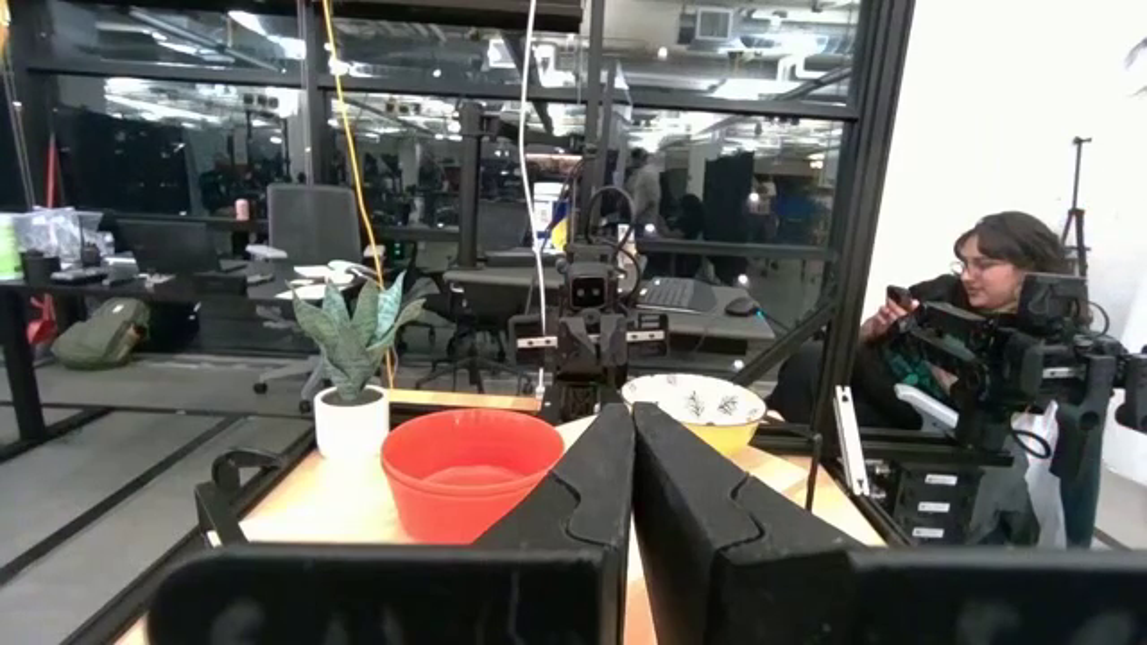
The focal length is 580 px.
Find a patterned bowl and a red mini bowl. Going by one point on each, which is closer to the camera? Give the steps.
Patterned bowl: at (710, 404), depth ≈ 53.3 cm
Red mini bowl: at (468, 457), depth ≈ 44.5 cm
Depths: 44.5 < 53.3
Closer to the camera: red mini bowl
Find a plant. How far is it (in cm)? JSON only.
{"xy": [352, 337], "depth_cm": 78.7}
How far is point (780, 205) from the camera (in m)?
3.575
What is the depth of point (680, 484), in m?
0.072
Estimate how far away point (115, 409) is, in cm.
323.2
